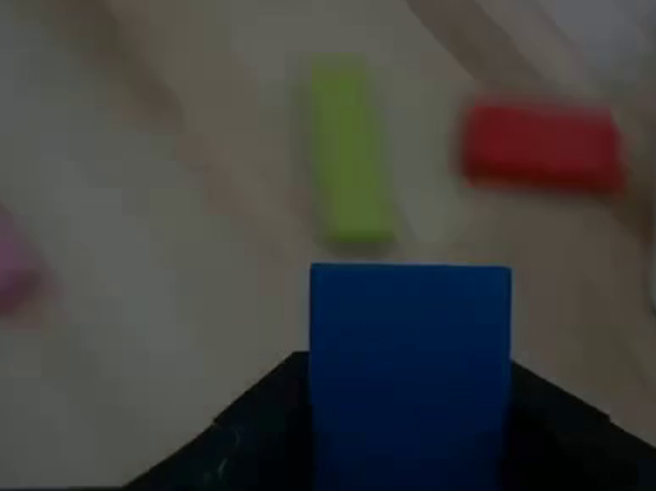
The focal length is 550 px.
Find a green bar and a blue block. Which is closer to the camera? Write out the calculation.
Green bar: pixel (351, 149), depth ≈ 21.5 cm
Blue block: pixel (411, 354), depth ≈ 8.3 cm
Depths: 8.3 < 21.5
Answer: blue block
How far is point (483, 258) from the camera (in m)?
0.218
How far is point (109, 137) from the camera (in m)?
0.218
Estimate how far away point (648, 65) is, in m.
0.253
